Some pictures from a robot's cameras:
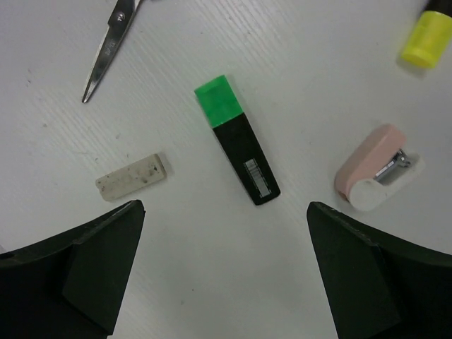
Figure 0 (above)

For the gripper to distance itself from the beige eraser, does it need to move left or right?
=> right
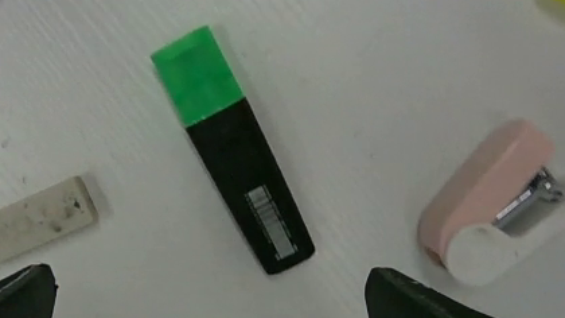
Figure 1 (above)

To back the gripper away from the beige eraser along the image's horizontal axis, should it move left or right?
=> right
